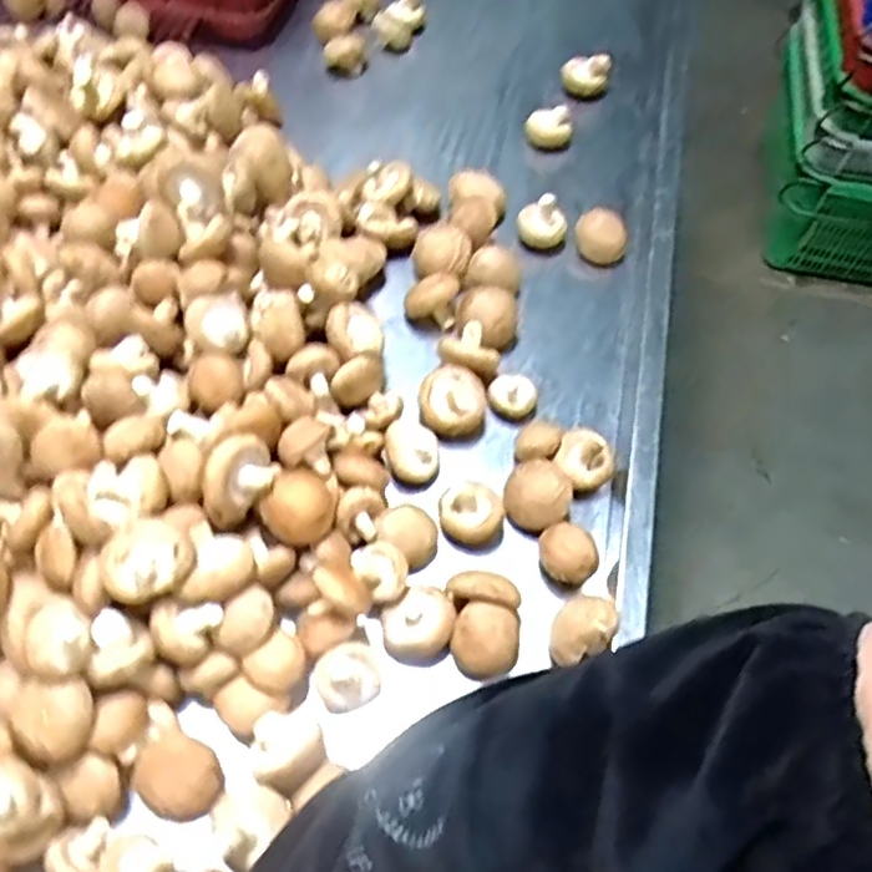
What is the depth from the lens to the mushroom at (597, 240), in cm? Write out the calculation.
Edges: (600, 207), (601, 267)
True size parallel to the image plane ~ 5.9 cm
Size in pixels = sqrt((601 - 600)**2 + (267 - 207)**2) = 60 px
Focal length ~ 810 px
Distance = focal length * true size / size in pixels = 810 * 5.9 / 60 = 79.7 cm
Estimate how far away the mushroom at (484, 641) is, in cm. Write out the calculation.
Edges: (484, 601), (484, 681)
True size parallel to the image plane ~ 5.5 cm
Size in pixels = 681 - 601 = 80 px
Distance = focal length * true size / size in pixels = 810 * 5.5 / 80 = 55.7 cm
